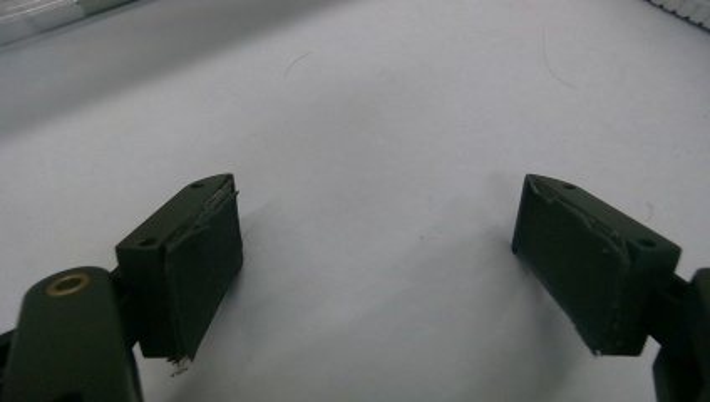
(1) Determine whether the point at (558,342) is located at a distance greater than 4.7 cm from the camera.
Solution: Yes
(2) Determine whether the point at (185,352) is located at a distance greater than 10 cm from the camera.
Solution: No
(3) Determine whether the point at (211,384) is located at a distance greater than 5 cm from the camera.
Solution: Yes
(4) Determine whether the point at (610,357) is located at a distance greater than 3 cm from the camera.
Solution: Yes
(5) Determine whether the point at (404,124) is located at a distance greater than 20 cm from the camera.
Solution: No
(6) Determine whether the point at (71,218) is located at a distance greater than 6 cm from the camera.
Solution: Yes
